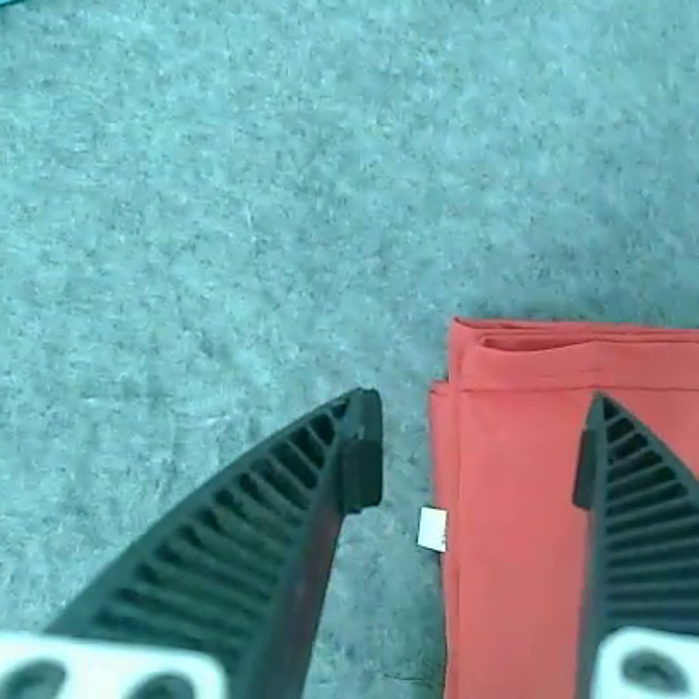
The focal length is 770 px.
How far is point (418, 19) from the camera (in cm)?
35.2
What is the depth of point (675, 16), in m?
0.379
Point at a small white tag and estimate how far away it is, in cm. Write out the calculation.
Position in the image: (434, 519)
Opposite edges: (431, 549), (436, 508)
Size in the image = √((436 - 431)² + (549 - 508)²) = 41 px
Physical size ≈ 1.6 cm
Distance = focal length · physical size / size in the image = 770 · 1.6 / 41 = 30.0 cm
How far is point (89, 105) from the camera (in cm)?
31.7
